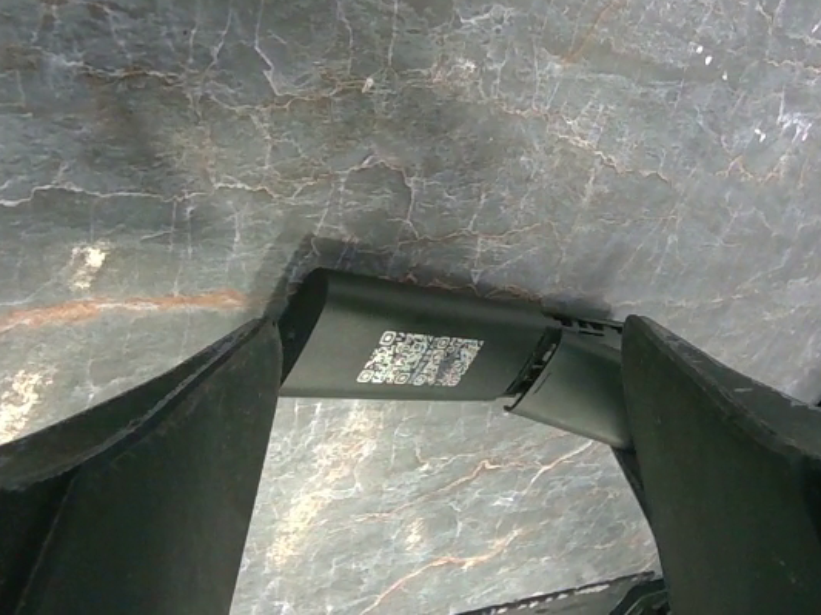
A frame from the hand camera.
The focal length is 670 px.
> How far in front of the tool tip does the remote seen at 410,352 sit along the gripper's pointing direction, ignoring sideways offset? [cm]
1.8
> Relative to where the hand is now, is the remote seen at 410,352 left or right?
left
